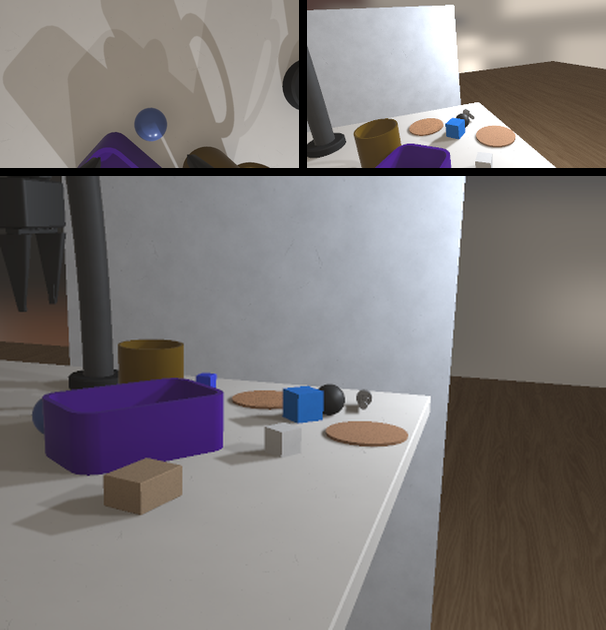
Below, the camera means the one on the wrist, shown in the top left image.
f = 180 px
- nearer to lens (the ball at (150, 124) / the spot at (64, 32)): The ball at (150, 124)
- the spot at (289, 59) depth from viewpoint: 11.9 in
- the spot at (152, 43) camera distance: 11.4 in
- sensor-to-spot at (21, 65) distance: 11.0 in
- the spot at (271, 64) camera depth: 11.8 in
